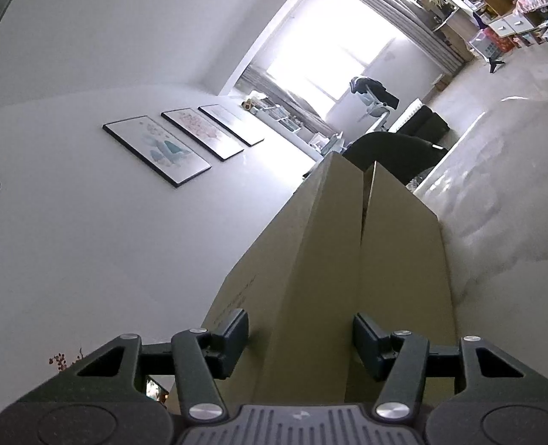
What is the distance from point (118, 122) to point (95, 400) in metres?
2.158

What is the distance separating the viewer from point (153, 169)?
1744 millimetres

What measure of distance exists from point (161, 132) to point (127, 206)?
2.873 feet

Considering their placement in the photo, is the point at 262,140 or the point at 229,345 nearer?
the point at 229,345

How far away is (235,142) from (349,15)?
2.860 meters

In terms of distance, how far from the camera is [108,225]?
1250mm

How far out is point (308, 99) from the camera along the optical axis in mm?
4397

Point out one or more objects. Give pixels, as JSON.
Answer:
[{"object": "bright window", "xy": [331, 60]}]

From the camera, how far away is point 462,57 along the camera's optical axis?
341.9 cm

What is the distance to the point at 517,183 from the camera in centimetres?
25.6

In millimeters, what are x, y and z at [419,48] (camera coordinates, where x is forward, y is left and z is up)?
(3638, -1977, 2489)

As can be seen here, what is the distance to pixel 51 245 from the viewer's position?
99.2 cm

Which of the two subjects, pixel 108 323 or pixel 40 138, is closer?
pixel 108 323

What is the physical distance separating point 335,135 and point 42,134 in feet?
11.493

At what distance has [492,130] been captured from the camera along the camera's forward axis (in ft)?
1.215

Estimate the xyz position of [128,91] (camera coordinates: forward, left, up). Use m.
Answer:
(2.264, 1.210, 1.083)

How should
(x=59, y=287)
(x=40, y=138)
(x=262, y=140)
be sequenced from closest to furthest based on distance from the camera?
(x=59, y=287) < (x=40, y=138) < (x=262, y=140)

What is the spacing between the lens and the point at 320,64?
4.163 m
